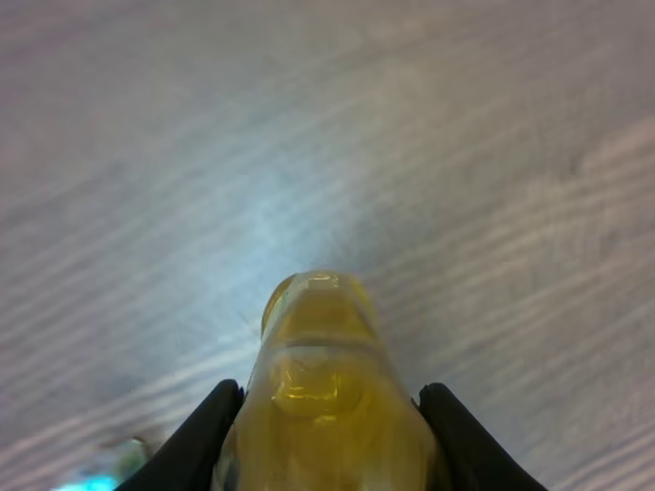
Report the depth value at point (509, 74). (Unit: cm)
It's roughly 26.6 cm from the lens.
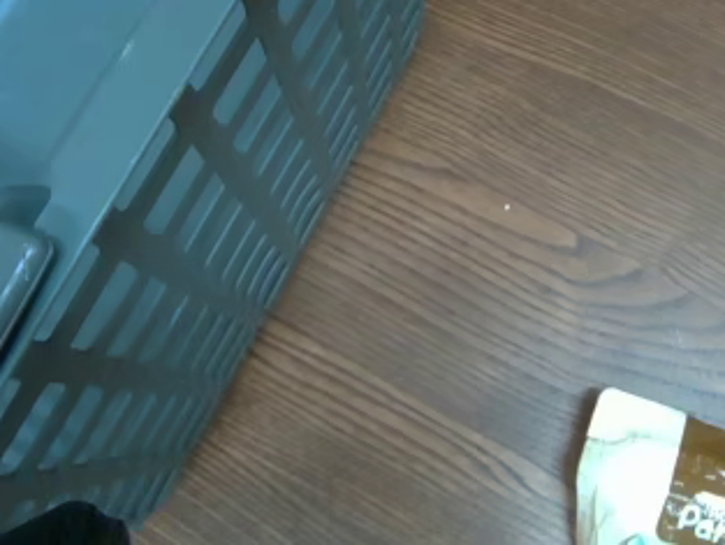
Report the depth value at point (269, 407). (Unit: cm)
It's roughly 41.4 cm from the lens.
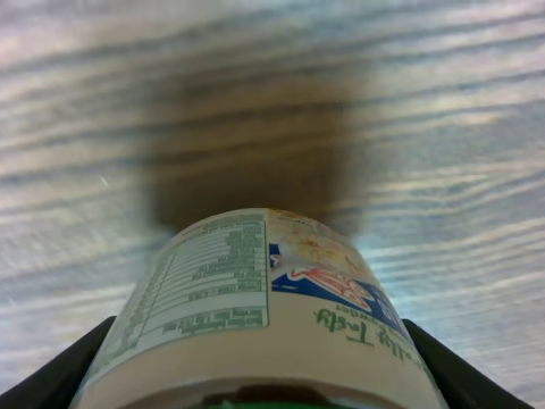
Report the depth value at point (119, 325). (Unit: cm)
It's roughly 7.3 cm from the lens.
